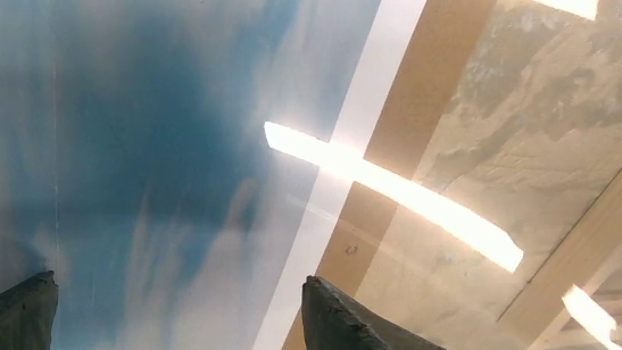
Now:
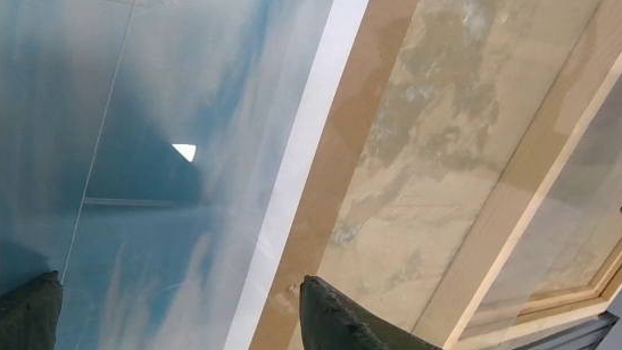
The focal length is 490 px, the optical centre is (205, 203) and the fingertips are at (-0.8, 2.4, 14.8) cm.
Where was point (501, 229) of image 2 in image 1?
out of view
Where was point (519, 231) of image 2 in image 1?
out of view
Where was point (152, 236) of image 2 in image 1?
[185, 177]
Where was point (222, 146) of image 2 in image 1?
[268, 77]
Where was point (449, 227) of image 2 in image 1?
[565, 197]
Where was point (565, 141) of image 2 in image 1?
out of view
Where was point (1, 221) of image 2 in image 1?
[11, 150]
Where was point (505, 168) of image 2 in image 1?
out of view
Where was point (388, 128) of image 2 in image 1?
[491, 67]
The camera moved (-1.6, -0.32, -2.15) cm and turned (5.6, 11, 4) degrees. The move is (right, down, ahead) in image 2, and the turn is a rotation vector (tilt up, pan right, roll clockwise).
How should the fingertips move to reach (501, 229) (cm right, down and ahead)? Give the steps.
Same point in image 1: out of view, so can't triangulate
Estimated depth ≈ 27.5 cm
Right of the camera ≈ 16.8 cm
Down from the camera ≈ 1.5 cm
Offset = (right, down, depth) - fingertips = (16.8, 1.5, 27.5) - (-0.8, 2.4, 14.8) = (17.6, -0.9, 12.7) cm
Between the fingers? no
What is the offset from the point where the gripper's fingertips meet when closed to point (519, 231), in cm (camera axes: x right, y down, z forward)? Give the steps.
Same point in image 1: out of view, so can't triangulate
Estimated depth ≈ 27.4 cm
Right of the camera = (x - centre x) · depth / focal length = (519 - 205) · 27.4 / 490 = 17.6 cm
Down from the camera = (y - centre y) · depth / focal length = (231 - 203) · 27.4 / 490 = 1.6 cm
Offset = (right, down, depth) - fingertips = (17.6, 1.6, 27.4) - (-0.8, 2.4, 14.8) = (18.4, -0.8, 12.6) cm
Between the fingers? no
